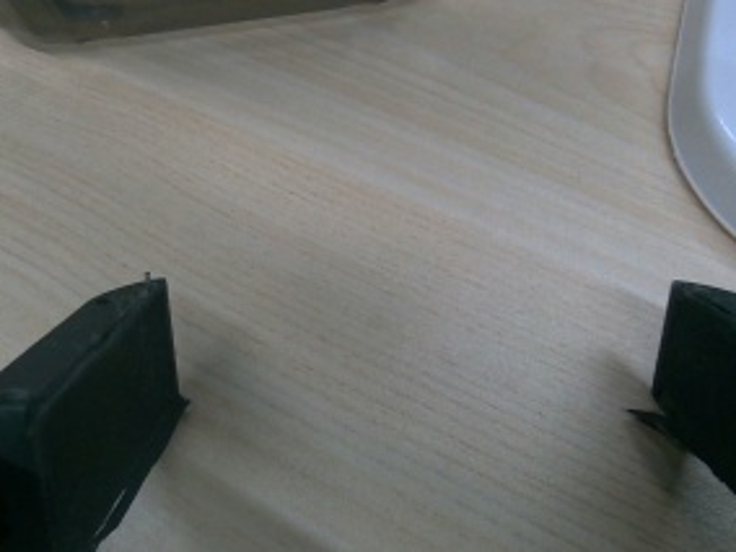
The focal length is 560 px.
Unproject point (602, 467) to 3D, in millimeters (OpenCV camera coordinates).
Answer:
(40, 33, 96)

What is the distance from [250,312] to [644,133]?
9.7cm

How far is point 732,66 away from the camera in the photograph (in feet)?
0.394

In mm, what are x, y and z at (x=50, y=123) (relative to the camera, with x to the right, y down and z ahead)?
(-74, -36, 129)

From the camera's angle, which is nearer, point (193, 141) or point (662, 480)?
point (662, 480)

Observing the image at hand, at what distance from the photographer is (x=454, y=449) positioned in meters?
0.097

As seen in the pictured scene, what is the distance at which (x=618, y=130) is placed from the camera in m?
0.130

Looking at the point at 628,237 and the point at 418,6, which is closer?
the point at 628,237

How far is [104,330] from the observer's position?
6.7 cm

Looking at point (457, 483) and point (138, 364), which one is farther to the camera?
point (457, 483)

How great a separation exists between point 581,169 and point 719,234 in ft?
0.101

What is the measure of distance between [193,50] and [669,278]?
4.82 inches

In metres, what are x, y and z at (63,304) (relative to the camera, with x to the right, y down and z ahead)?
(-0.059, 0.006, 0.109)

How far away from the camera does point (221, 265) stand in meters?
0.113

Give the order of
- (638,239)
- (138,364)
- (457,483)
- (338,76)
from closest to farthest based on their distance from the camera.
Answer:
(138,364)
(457,483)
(638,239)
(338,76)

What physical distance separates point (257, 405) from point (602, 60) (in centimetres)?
11.7

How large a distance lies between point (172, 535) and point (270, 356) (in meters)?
0.033

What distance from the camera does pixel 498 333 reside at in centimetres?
10.7

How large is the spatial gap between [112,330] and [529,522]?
70 mm

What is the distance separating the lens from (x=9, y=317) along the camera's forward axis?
0.351 feet

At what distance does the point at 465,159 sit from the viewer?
0.411ft

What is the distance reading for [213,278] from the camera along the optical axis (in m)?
0.111

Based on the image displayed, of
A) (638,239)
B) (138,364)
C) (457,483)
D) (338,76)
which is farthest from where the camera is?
(338,76)
